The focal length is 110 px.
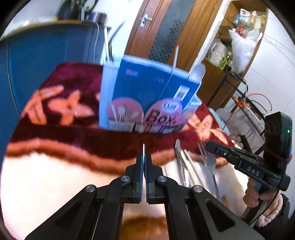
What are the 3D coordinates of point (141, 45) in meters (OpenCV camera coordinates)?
(-0.044, -0.952, 1.111)

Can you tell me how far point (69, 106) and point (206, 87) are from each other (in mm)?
1109

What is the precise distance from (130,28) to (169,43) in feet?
1.644

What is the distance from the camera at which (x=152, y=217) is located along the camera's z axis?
0.108 meters

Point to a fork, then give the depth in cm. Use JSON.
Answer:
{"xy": [209, 162], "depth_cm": 18.5}

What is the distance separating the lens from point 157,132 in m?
0.213

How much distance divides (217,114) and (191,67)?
39.77 inches

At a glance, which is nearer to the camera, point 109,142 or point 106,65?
point 106,65

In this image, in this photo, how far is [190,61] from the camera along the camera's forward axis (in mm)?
1205

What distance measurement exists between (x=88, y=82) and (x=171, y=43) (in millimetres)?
1281

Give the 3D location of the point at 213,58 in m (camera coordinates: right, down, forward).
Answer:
(0.737, -0.728, 0.903)

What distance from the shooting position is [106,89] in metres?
0.138

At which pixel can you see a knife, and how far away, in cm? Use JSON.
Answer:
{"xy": [178, 153], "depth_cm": 19.0}

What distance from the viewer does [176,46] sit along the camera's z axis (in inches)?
43.22

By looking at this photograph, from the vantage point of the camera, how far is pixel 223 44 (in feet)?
2.445

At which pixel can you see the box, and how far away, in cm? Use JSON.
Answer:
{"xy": [147, 96], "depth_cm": 14.9}

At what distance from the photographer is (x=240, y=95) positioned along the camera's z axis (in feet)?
1.711

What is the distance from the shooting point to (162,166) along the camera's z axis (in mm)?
166

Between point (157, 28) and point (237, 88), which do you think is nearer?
point (237, 88)

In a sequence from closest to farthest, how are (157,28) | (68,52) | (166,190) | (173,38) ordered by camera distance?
(166,190)
(68,52)
(157,28)
(173,38)
